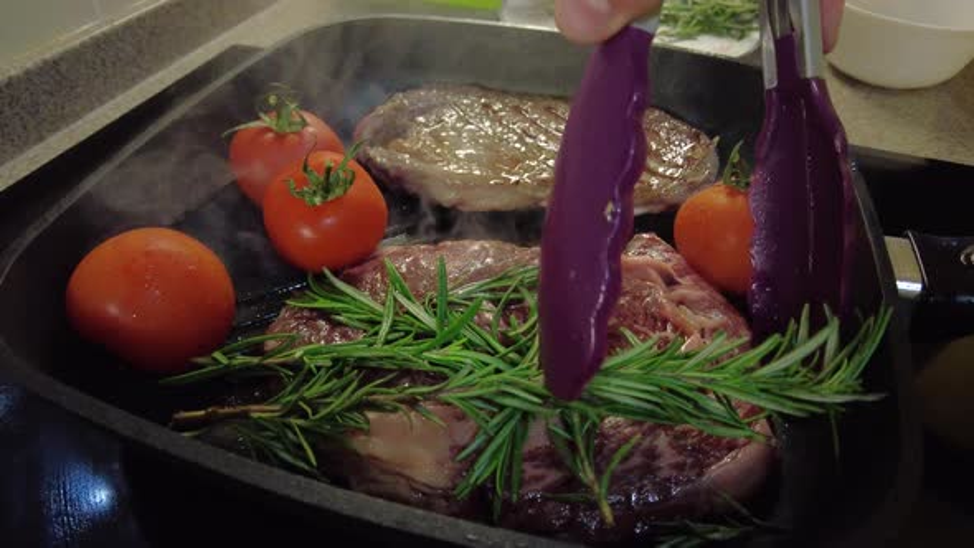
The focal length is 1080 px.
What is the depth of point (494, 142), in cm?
42.4
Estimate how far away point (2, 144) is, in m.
0.41
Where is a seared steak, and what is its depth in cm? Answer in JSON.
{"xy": [510, 151], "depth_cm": 41.9}
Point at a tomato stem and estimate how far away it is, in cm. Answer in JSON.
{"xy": [276, 111], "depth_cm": 39.8}
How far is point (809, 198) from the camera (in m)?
0.29
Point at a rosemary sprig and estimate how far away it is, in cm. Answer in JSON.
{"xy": [515, 377], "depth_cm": 28.1}
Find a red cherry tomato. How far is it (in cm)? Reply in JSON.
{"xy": [152, 299], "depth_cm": 32.3}
